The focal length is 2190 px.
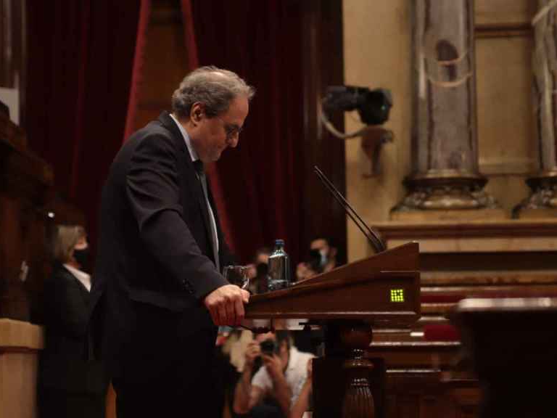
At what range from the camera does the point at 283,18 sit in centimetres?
1683

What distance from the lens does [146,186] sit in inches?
245

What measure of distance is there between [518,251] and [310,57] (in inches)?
113

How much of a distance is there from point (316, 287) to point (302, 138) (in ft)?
35.0

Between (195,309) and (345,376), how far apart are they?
736 mm

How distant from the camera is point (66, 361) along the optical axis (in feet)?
39.7

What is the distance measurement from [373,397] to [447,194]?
8.20 metres

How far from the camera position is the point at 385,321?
6.52m

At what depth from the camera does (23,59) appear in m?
16.9

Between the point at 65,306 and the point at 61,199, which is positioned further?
the point at 61,199

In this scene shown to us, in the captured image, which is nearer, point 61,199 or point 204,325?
point 204,325

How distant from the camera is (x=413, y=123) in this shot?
1528cm

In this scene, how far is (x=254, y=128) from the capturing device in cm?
1661

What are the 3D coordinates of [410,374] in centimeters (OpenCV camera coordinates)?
(63, 80, 1054)

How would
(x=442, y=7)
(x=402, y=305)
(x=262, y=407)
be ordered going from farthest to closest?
(x=442, y=7) > (x=262, y=407) > (x=402, y=305)

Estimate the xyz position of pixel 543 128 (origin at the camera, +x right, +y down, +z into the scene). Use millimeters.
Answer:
(1815, -549, 15016)

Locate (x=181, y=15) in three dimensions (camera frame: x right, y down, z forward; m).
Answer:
(-0.78, -1.55, 17.64)

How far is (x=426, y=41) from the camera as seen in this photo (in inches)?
591

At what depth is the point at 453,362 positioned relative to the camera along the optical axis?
10.1 m

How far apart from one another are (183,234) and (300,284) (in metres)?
0.35

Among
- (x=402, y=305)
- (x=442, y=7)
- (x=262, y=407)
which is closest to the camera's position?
(x=402, y=305)

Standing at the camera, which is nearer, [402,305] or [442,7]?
[402,305]

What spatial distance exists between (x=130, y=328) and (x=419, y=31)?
9190 mm
